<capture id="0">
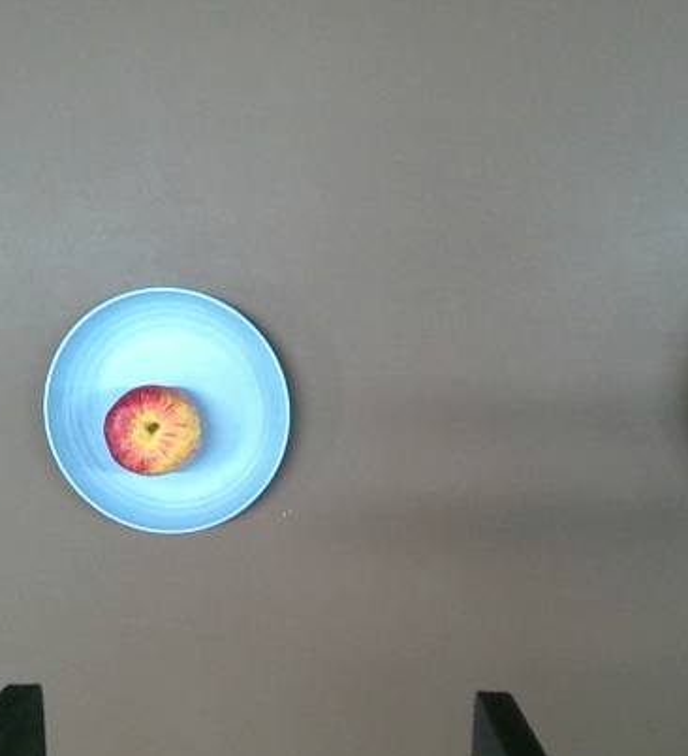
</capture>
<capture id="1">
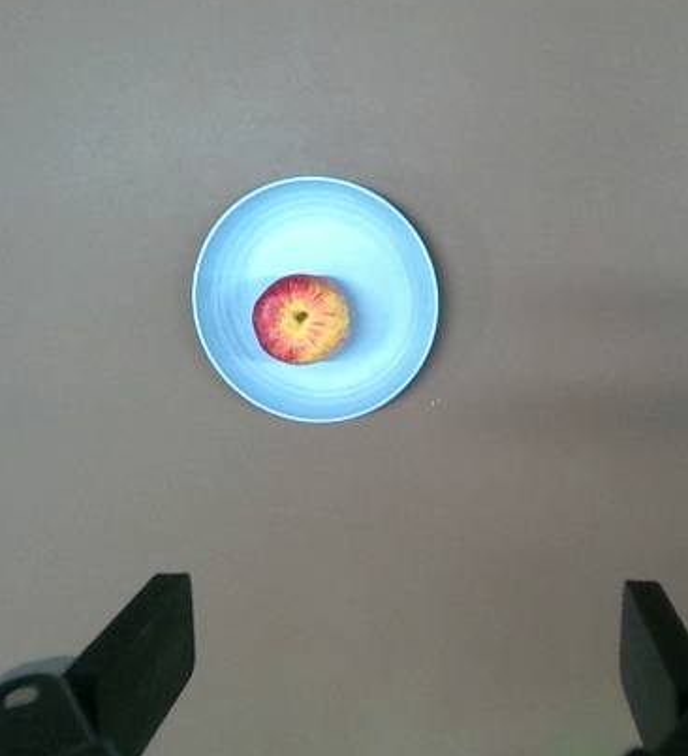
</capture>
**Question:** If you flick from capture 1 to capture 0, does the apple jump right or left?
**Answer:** left

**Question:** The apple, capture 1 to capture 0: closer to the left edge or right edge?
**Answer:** left edge

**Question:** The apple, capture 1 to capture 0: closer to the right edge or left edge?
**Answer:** left edge

